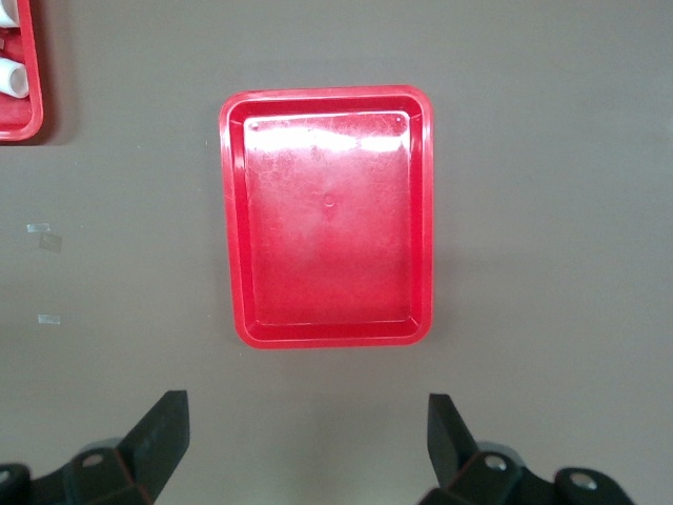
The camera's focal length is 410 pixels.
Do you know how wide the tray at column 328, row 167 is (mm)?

262 mm

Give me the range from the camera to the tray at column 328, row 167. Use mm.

537 mm

